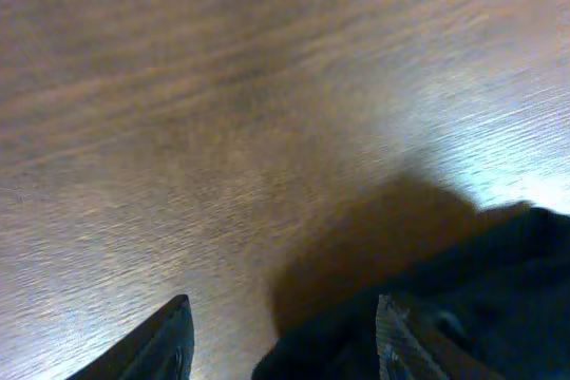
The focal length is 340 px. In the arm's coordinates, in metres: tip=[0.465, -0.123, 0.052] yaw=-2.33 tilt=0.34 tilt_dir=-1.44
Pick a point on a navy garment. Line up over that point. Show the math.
Navy garment: at (564, 309)
Where the gripper would land: (255, 240)
Gap right in the image ≈ 0.120 m
Gap up in the image ≈ -0.022 m
Image right, in the arm's axes = (cos(yaw), sin(yaw)) = (cos(-2.33), sin(-2.33)) = (-0.688, -0.725)
Image up, in the arm's axes = (-sin(yaw), cos(yaw)) = (0.725, -0.688)
Move = gap right · image right + gap up · image up = 0.120 · (-0.688, -0.725) + (-0.022) · (0.725, -0.688) = (-0.099, -0.072) m
New position = tip + move = (0.465, -0.123) + (-0.099, -0.072) = (0.366, -0.195) m
Length of the move = √((-0.099)² + (-0.072)²) = 0.122 m
Lined up before moving (within 0.02 m)? 0.122 ≥ 0.02, so no
